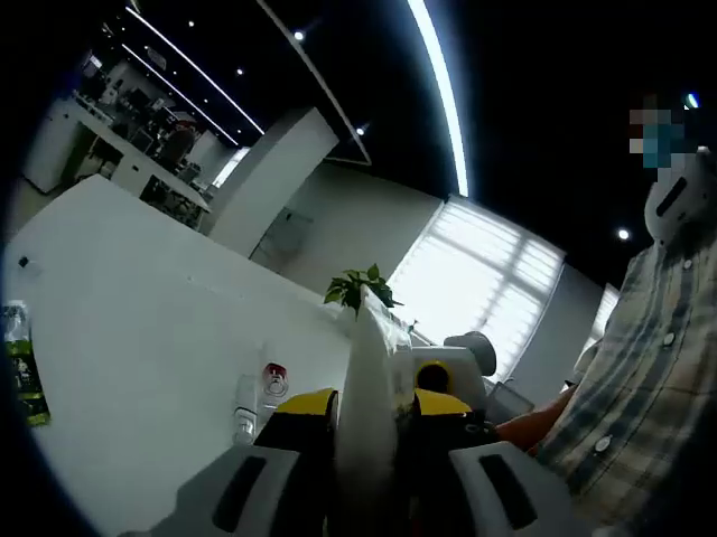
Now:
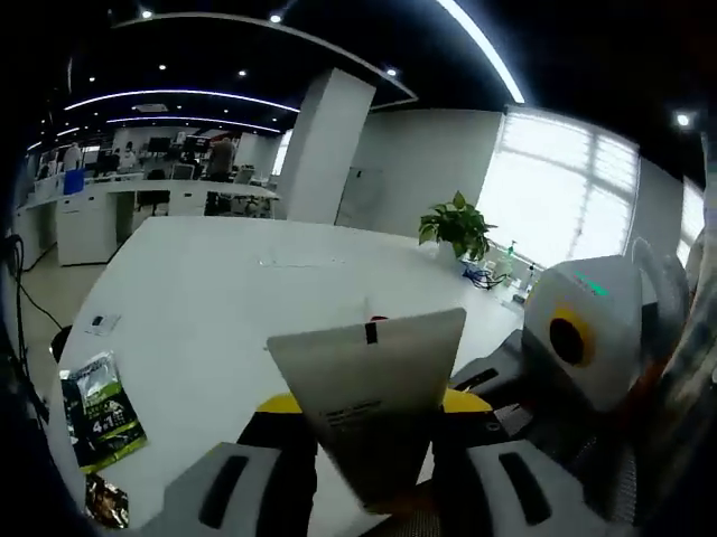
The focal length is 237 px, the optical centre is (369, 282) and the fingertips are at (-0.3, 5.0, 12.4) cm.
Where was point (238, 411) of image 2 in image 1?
[131, 422]
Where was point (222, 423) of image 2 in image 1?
[117, 430]
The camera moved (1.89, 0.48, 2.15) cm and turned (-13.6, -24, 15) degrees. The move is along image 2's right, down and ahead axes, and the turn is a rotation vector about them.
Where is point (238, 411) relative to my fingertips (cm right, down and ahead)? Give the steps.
Same point in image 1: (131, 422)
Lens distortion: too large to triangulate
Depth ≈ 19.9 cm
Right of the camera ≈ -14.2 cm
Down from the camera ≈ 13.9 cm
From the fingertips = (right, down, depth) − fingertips = (-14.2, 13.9, 19.9) − (-0.3, 5.0, 12.4) = (-13.9, 8.9, 7.5) cm
Is that point where the fingertips would close? no
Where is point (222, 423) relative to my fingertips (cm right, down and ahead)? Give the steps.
Same point in image 1: (117, 430)
Lens distortion: too large to triangulate
Depth ≈ 17.7 cm
Right of the camera ≈ -15.2 cm
Down from the camera ≈ 14.5 cm
From the fingertips = (right, down, depth) − fingertips = (-15.2, 14.5, 17.7) − (-0.3, 5.0, 12.4) = (-14.9, 9.5, 5.3) cm
Is that point where the fingertips would close? no
